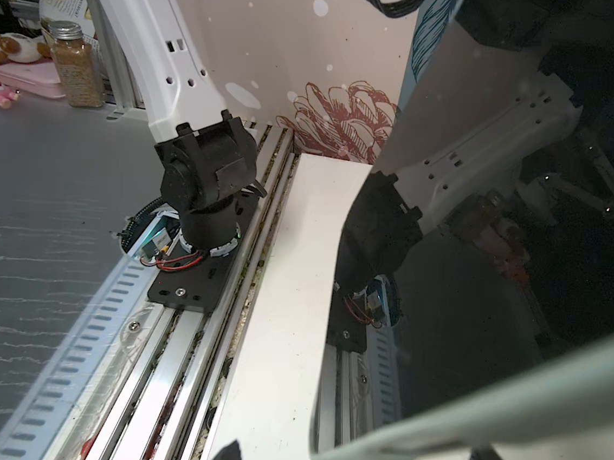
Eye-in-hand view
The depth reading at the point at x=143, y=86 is 35.1 cm.
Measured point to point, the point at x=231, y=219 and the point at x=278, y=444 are 23.7 cm apart.
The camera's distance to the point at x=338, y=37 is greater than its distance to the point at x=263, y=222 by 9.0 cm.
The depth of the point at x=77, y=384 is 34.7 cm.
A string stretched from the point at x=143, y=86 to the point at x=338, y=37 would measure 37.0 cm.
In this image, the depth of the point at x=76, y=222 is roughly 49.4 cm.
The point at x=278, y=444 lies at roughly 31.1 cm from the camera.
